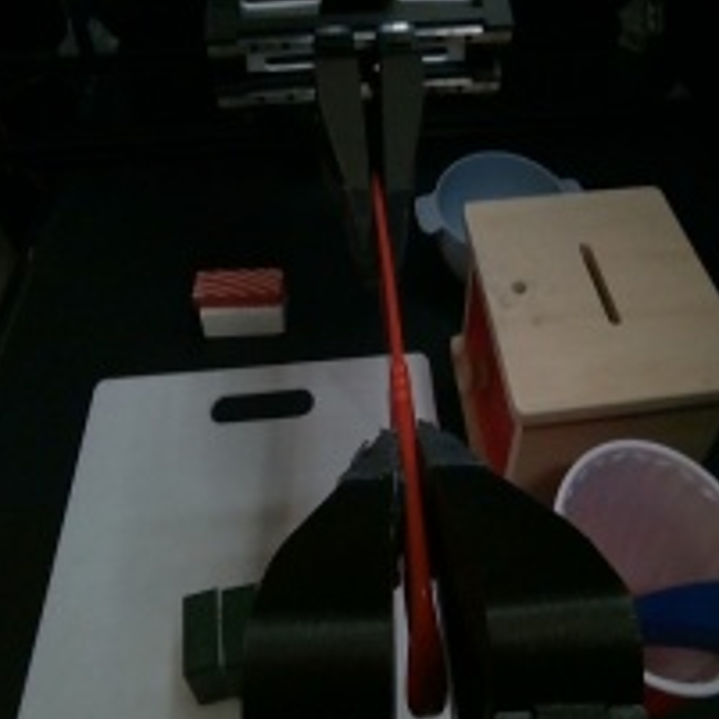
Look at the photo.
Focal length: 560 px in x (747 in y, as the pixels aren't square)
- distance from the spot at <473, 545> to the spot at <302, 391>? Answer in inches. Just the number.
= 13.8
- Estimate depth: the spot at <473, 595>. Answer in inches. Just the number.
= 3.1
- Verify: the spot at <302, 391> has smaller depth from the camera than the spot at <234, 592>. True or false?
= False.
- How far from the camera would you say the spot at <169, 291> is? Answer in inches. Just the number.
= 19.5
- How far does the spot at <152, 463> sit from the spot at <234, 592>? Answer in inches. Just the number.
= 4.8
